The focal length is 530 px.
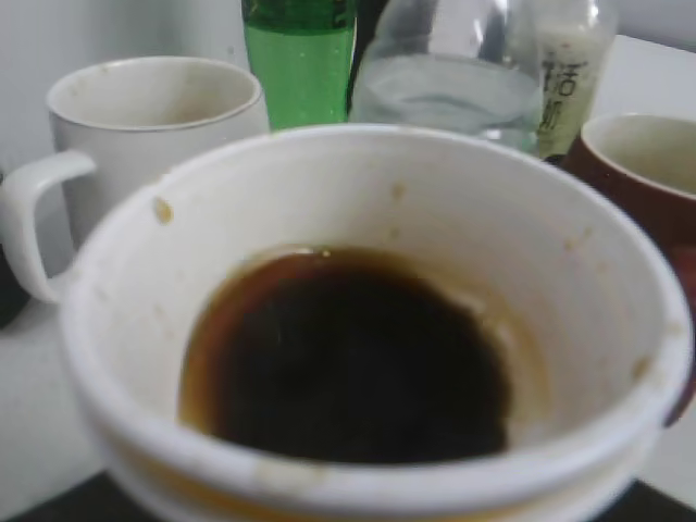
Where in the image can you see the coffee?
(348, 359)

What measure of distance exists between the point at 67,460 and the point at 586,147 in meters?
0.209

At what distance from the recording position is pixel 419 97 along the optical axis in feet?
0.507

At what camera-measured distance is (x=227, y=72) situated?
0.242 meters

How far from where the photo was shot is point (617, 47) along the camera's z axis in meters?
0.639

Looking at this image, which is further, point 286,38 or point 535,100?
point 286,38

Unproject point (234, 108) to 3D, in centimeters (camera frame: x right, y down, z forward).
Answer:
(-5.1, -6.0, 23.9)

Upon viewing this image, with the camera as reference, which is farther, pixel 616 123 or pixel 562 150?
pixel 562 150

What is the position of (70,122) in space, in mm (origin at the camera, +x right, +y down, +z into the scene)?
(-97, -42, 188)

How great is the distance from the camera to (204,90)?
0.248 m

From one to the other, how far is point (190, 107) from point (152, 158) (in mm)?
71

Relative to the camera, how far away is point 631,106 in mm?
468

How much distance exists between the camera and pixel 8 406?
18.6 centimetres

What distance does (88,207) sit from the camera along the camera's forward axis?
202 millimetres

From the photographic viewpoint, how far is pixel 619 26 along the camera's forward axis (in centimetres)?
70.9

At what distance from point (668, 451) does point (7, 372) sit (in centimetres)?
23.8

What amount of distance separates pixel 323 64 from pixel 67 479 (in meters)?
0.214
